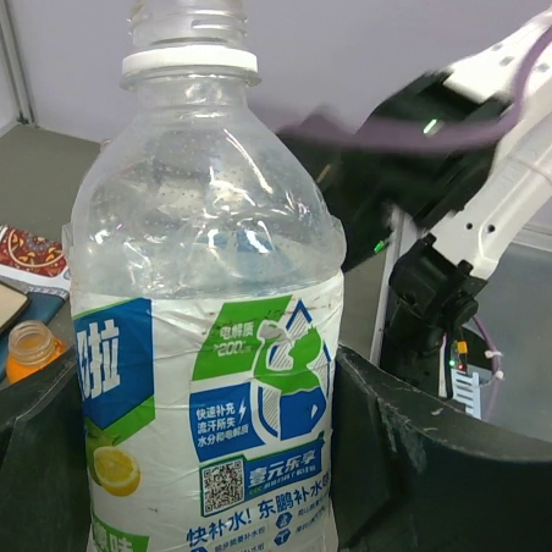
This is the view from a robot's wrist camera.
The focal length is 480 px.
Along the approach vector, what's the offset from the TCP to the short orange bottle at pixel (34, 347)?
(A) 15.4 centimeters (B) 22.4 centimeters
A
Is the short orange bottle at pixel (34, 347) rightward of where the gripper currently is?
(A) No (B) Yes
A
